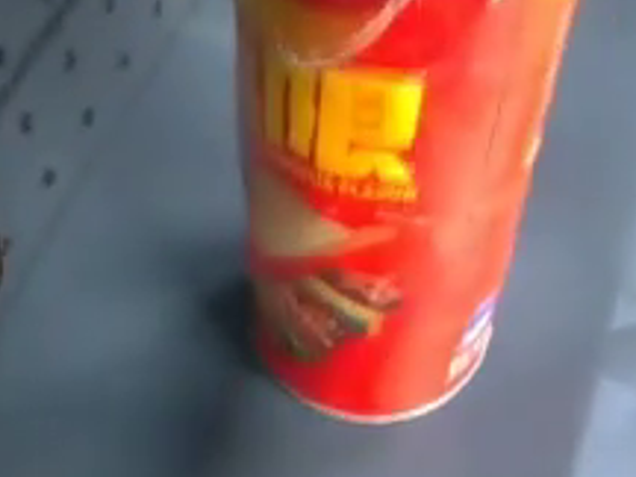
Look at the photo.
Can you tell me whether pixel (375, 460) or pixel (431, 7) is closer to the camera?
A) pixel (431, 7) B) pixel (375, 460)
A) pixel (431, 7)

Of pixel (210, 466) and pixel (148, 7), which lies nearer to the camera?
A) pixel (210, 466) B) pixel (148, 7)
A) pixel (210, 466)

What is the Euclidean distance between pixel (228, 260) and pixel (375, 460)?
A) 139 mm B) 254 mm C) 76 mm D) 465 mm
C) 76 mm

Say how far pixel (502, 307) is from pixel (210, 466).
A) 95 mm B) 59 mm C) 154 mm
A) 95 mm

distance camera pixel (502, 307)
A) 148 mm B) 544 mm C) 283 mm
C) 283 mm

